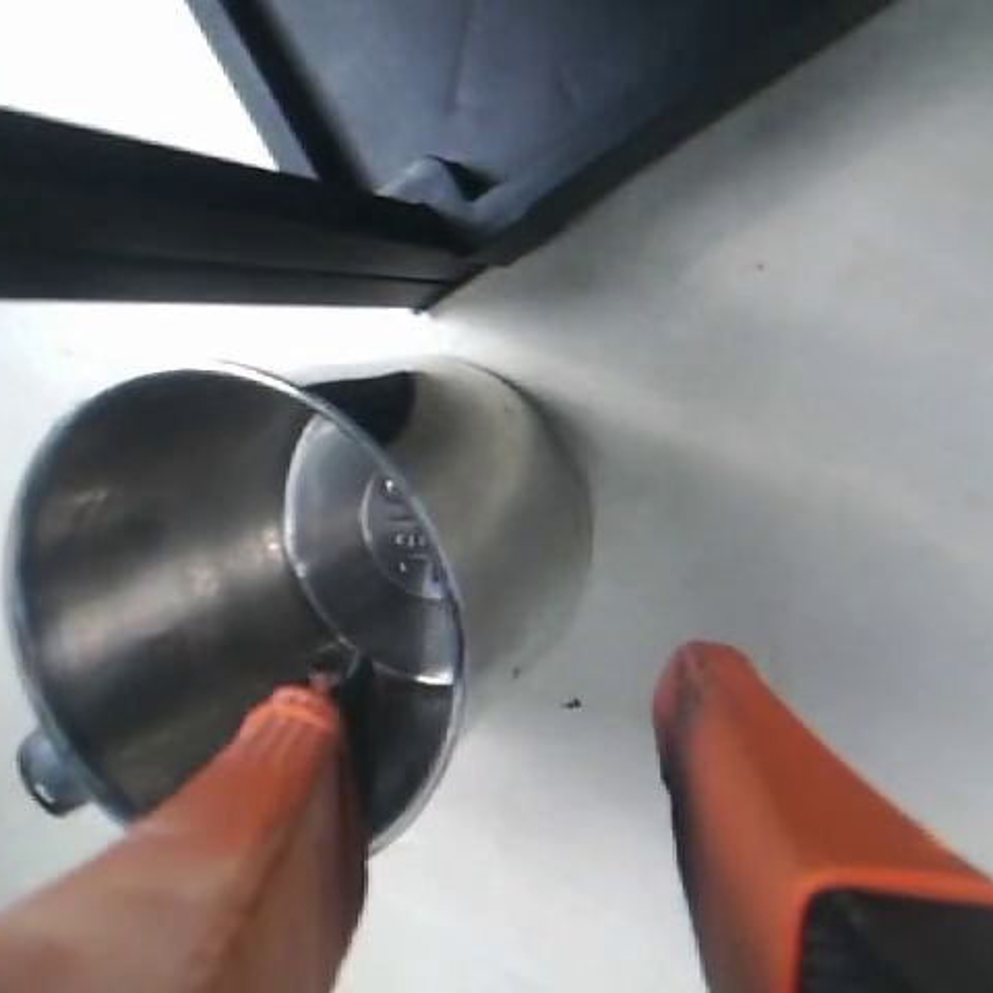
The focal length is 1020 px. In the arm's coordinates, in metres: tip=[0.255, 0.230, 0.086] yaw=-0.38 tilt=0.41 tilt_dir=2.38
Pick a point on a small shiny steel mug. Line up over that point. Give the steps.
Small shiny steel mug: at (232, 532)
Going straight down, the gripper lands at: (702, 522)
Gap right in the image ≈ -0.088 m
Gap up in the image ≈ -0.004 m
Image right, in the arm's axes = (cos(yaw), sin(yaw)) = (cos(-0.38), sin(-0.38)) = (0.929, -0.371)
Image up, in the arm's axes = (-sin(yaw), cos(yaw)) = (0.371, 0.929)
Move = gap right × image right + gap up × image up = -0.088 × (0.929, -0.371) + (-0.004) × (0.371, 0.929) = (-0.083, 0.029) m
Goal = tip + move = (0.255, 0.230) + (-0.083, 0.029) = (0.172, 0.259) m
Length of the move = √((-0.083)² + 0.029²) = 0.088 m
Lined up before the move (within 0.02 m)? 0.088 ≥ 0.02, so no
